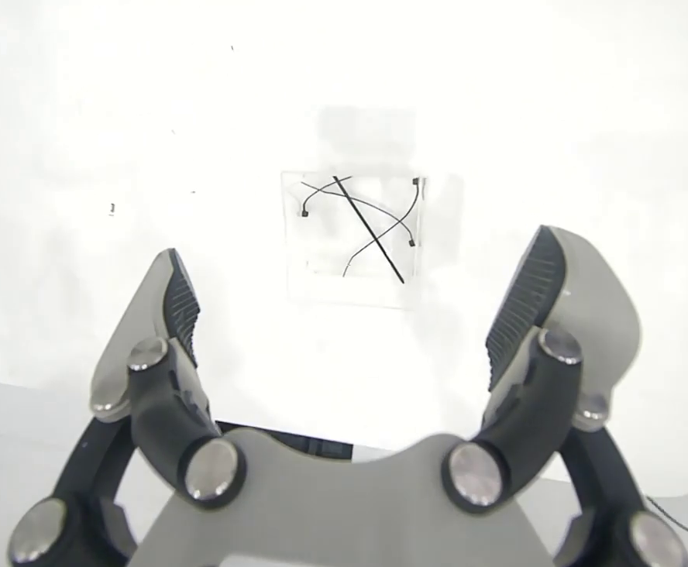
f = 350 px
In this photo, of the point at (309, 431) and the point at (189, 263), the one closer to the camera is the point at (189, 263).
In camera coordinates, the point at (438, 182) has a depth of 23.4 centimetres.
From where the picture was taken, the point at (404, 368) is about 31.1 centimetres away.
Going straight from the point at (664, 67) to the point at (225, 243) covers 31.6 centimetres.
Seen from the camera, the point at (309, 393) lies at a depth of 34.0 centimetres.
